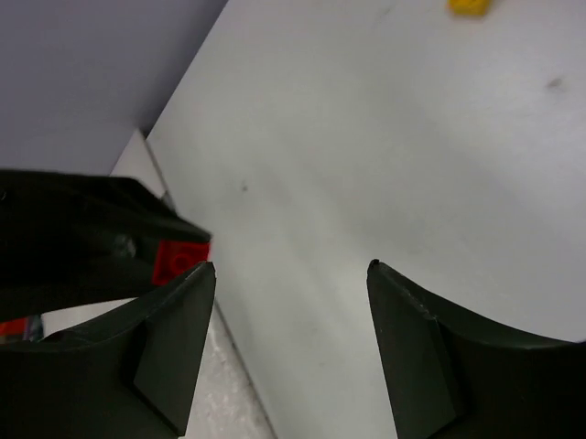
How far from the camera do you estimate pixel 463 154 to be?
32.6cm

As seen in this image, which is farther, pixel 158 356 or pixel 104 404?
pixel 158 356

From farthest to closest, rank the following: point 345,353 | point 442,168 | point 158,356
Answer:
1. point 345,353
2. point 442,168
3. point 158,356

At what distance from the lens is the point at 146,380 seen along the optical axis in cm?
8.2

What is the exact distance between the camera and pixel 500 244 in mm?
298

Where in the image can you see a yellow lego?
(468,6)

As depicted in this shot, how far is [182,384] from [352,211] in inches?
11.97

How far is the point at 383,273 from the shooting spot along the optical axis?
12.4cm

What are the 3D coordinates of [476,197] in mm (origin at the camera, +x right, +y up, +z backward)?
(164, 18, -314)

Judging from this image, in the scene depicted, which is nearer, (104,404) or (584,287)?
(104,404)

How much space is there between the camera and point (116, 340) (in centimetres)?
7.0

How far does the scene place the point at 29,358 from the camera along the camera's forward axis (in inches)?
1.85

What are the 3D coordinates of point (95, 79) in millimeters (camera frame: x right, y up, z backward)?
(-332, 238, -610)

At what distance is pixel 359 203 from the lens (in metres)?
0.39

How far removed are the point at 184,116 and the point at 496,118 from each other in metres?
0.48

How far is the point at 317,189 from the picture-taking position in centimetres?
42.3

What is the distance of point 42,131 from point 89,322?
69.3 centimetres

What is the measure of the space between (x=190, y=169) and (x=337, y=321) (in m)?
0.35
